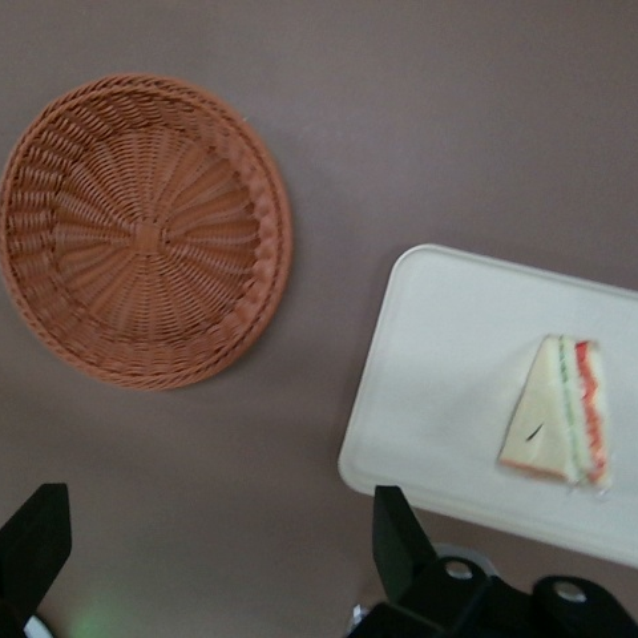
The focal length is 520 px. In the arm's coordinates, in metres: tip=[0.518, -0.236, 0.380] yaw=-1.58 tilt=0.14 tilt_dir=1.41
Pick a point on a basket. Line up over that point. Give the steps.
Basket: pixel (144, 233)
Going straight down, the gripper lands at: (300, 323)
Error right in the image: about -0.157 m
Error up in the image: about 0.095 m
Image right, in the arm's axes = (cos(yaw), sin(yaw)) = (cos(-1.58), sin(-1.58)) = (-0.009, -1.000)
Image up, in the arm's axes = (-sin(yaw), cos(yaw)) = (1.000, -0.009)
Move = error right * image right + error up * image up = -0.157 * (-0.009, -1.000) + 0.095 * (1.000, -0.009) = (0.096, 0.156) m
New position = tip + move = (0.518, -0.236) + (0.096, 0.156) = (0.614, -0.080) m
Distance to move = sqrt(0.096^2 + 0.156^2) = 0.183 m
Already lined up (within 0.02 m)? 0.183 >= 0.02, so no
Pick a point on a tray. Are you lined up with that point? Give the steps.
Tray: pixel (465, 318)
Going straight down, the gripper lands at: (300, 323)
Error right in the image: about 0.165 m
Error up in the image: about 0.006 m
Image right, in the arm's axes = (cos(yaw), sin(yaw)) = (cos(-1.58), sin(-1.58)) = (-0.009, -1.000)
Image up, in the arm's axes = (-sin(yaw), cos(yaw)) = (1.000, -0.009)
Move = error right * image right + error up * image up = 0.165 * (-0.009, -1.000) + 0.006 * (1.000, -0.009) = (0.005, -0.165) m
New position = tip + move = (0.518, -0.236) + (0.005, -0.165) = (0.523, -0.401) m
Distance to move = sqrt(0.005^2 + (-0.165)^2) = 0.165 m
Lined up (within 0.02 m)? 0.165 >= 0.02, so no
